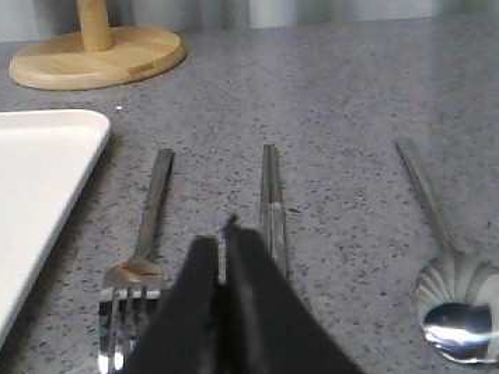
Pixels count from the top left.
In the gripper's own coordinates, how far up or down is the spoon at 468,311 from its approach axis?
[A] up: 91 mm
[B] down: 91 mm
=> [B]
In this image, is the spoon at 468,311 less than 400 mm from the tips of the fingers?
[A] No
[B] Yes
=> [B]
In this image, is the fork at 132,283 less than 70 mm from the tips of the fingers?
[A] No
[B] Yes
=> [A]
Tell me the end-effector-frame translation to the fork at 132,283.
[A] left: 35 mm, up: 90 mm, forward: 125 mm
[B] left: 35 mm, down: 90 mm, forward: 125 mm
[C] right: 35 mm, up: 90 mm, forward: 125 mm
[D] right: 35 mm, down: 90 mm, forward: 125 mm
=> [B]
